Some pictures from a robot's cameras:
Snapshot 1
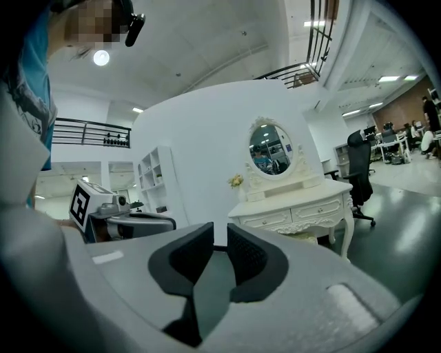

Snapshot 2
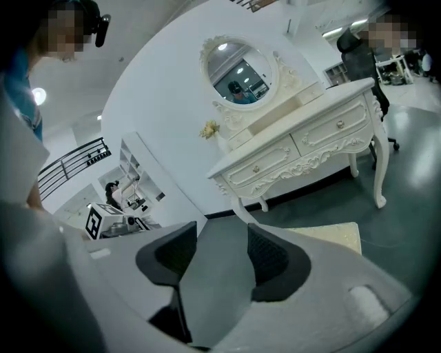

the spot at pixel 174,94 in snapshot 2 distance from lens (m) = 0.83
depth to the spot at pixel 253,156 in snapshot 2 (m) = 0.45
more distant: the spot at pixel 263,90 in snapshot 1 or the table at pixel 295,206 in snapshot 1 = spot at pixel 263,90 in snapshot 1
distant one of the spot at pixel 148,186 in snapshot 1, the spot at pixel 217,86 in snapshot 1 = spot at pixel 148,186 in snapshot 1
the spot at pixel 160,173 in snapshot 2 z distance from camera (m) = 1.41
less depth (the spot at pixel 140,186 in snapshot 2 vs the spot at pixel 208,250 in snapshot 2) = spot at pixel 208,250 in snapshot 2
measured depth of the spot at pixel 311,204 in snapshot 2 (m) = 0.75
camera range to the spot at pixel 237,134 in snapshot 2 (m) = 0.69
